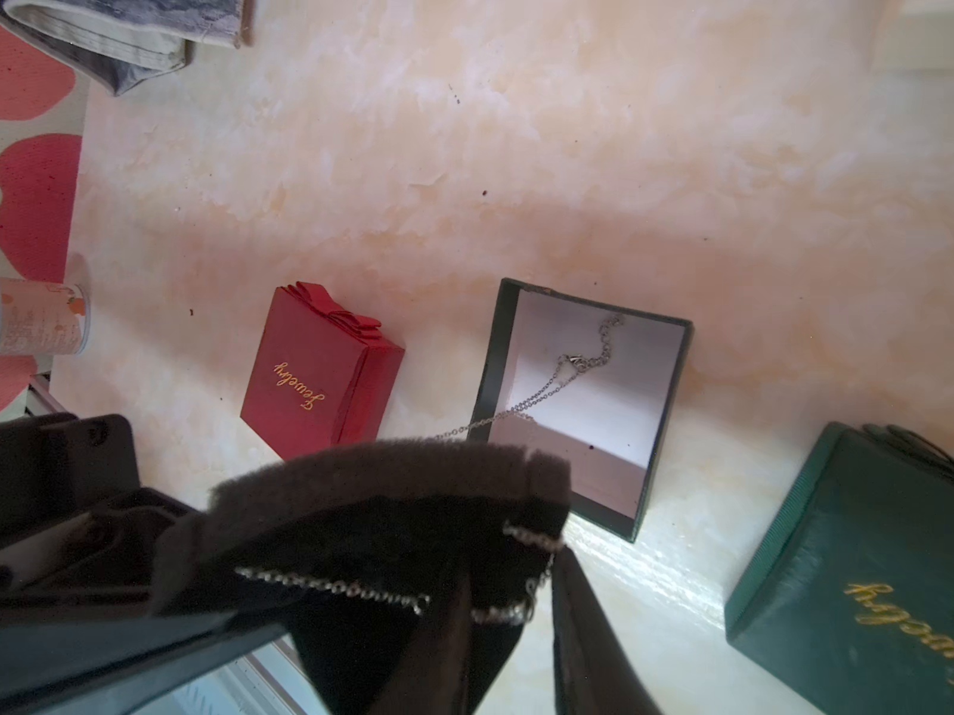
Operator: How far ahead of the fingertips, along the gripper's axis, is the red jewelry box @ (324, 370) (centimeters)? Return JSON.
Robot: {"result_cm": 12.8}
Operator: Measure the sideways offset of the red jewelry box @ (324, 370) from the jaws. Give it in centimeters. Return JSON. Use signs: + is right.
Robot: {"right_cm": -10.2}
